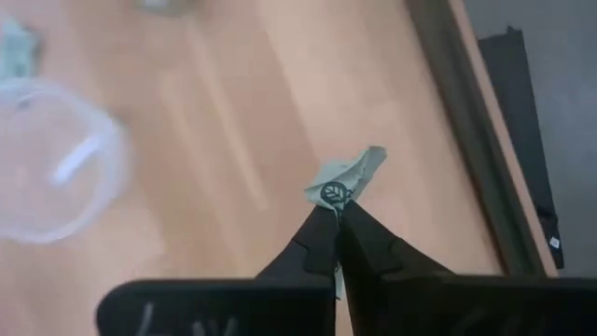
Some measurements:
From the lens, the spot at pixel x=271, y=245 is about 9.8 in away.
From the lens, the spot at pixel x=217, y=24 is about 9.0 in away.
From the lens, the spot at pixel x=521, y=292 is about 1.3 in away.
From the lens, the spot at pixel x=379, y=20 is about 8.7 in away.
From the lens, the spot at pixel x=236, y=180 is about 9.6 in away.
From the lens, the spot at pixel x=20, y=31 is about 9.5 in away.
